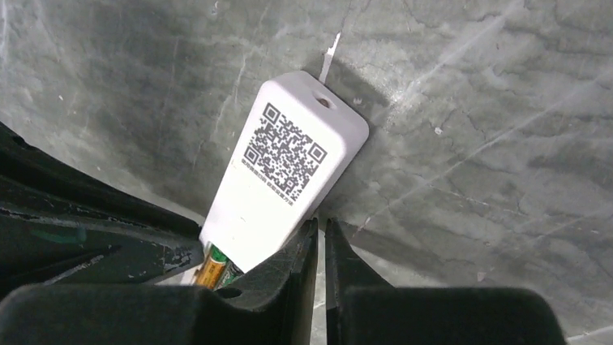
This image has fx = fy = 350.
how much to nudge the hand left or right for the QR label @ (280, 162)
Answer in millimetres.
13 millimetres left

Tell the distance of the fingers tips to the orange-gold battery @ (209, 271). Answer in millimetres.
67 millimetres

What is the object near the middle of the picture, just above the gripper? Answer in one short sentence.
It is a white rounded box with a black-and-white square code on it.

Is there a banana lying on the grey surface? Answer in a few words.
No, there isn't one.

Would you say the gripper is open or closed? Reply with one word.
Open

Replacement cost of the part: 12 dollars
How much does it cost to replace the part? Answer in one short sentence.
Replacing the part costs 12 dollars.

